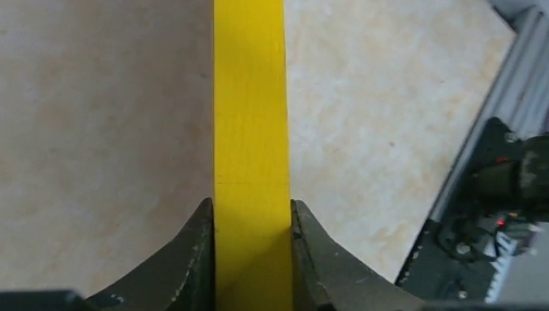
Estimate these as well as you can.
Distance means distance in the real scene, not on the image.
Q: If I drew a straight line from the spot at pixel (72, 116) to the spot at pixel (372, 100), how long would it be?
A: Looks like 32.8 centimetres.
Q: Which one's nearer, the spot at pixel (352, 177) or the spot at pixel (231, 35)?
A: Closer: the spot at pixel (231, 35)
Q: How far off is the spot at pixel (63, 122) from whoever took this picture?
A: That's 40.4 centimetres.
Q: Out of the spot at pixel (72, 116) and the spot at pixel (372, 100), which is closer in?
A: The spot at pixel (72, 116) is nearer.
Q: Is it the spot at pixel (531, 51) or the spot at pixel (46, 212) that's closer to the camera?
A: The nearer one is the spot at pixel (46, 212).
